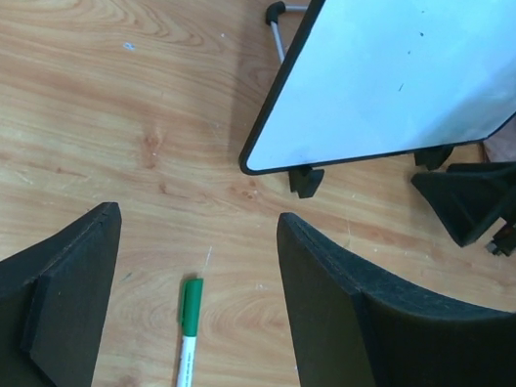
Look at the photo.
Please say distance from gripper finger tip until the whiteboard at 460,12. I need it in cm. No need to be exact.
22 centimeters

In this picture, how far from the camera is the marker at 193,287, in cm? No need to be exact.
31 centimeters

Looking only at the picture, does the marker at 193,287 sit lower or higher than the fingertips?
lower

